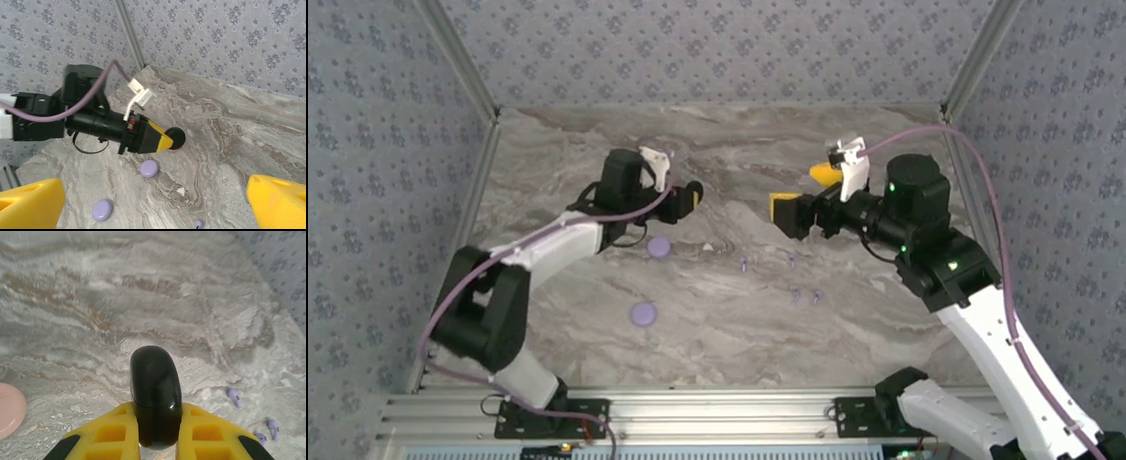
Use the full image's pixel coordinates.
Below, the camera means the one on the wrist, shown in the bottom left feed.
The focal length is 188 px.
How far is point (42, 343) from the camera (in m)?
0.21
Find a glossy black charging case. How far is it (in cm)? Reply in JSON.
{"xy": [153, 374], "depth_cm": 7.6}
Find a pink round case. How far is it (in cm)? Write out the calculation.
Pixel: (7, 408)
Edges: (13, 386), (13, 432)
Apparent span = 432 - 386 = 46 px
Actual span ~ 4.0 cm
Distance = focal length * actual span / apparent span = 188 * 4.0 / 46 = 16.3 cm
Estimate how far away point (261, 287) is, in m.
0.54
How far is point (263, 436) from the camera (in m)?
0.29
